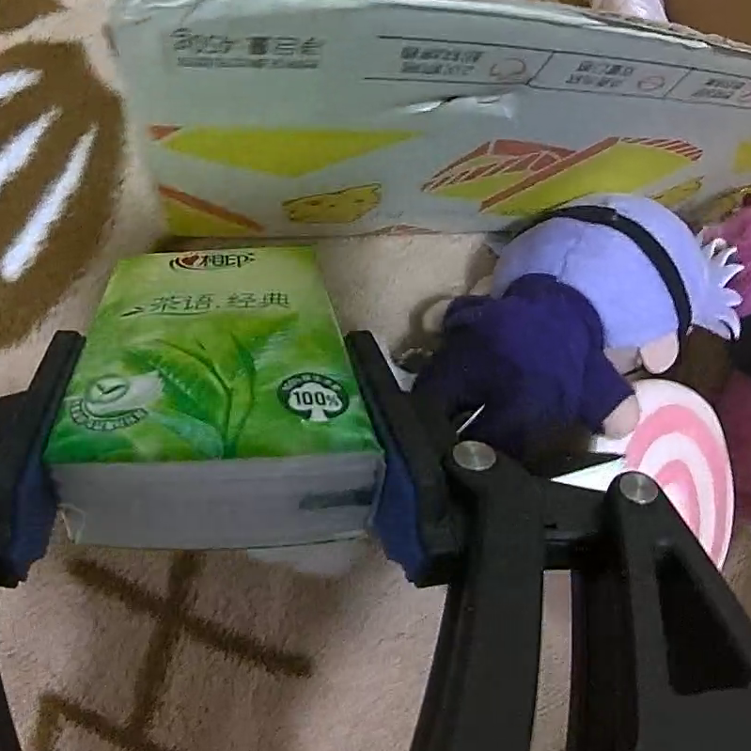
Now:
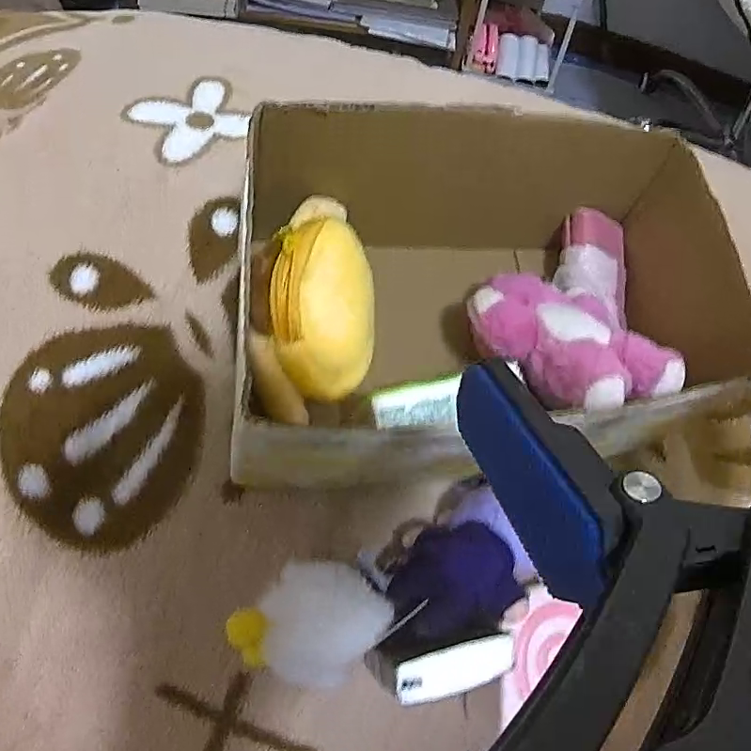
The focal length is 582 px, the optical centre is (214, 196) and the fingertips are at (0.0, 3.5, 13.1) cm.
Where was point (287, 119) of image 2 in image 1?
out of view
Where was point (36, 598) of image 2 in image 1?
out of view
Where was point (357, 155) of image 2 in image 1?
out of view
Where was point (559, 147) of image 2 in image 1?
out of view
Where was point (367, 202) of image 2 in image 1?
out of view
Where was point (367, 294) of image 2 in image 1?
out of view
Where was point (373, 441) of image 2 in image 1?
[352, 24]
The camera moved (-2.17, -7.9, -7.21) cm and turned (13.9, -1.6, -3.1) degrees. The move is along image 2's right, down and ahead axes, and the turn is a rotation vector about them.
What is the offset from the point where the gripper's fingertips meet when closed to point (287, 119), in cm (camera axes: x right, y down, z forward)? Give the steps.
Same point in image 1: out of view, so can't triangulate
Estimated depth ≈ 25.6 cm
Right of the camera = (x − centre x) × depth / focal length = (287 − 214) × 25.6 / 582 = 3.2 cm
Down from the camera = (y − centre y) × depth / focal length = (119 − 196) × 25.6 / 582 = -3.4 cm
From the fingertips = (right, down, depth) − fingertips = (3.2, -3.4, 25.6) − (0.0, 3.5, 13.1) = (3.2, -6.9, 12.5) cm
Between the fingers? no
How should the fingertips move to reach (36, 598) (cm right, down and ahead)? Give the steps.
Same point in image 1: out of view, so can't triangulate
Estimated depth ≈ 21.3 cm
Right of the camera ≈ -8.3 cm
Down from the camera ≈ 18.6 cm
From the fingertips = (right, down, depth) − fingertips = (-8.3, 18.6, 21.3) − (0.0, 3.5, 13.1) = (-8.3, 15.1, 8.2) cm
Between the fingers? no
